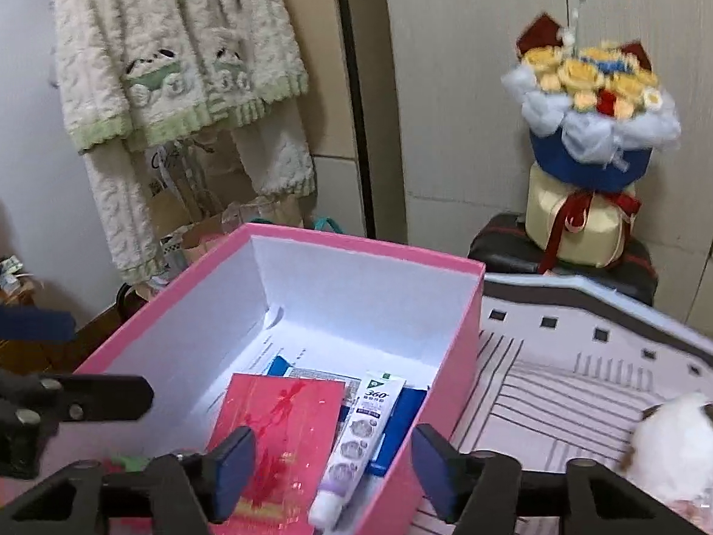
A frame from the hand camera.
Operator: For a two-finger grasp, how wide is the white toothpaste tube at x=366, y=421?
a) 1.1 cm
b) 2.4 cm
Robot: b
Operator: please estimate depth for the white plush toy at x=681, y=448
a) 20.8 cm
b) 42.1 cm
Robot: a
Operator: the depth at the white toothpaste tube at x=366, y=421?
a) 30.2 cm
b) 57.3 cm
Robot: a
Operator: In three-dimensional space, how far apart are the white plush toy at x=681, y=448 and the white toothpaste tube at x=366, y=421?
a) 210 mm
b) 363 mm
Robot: a
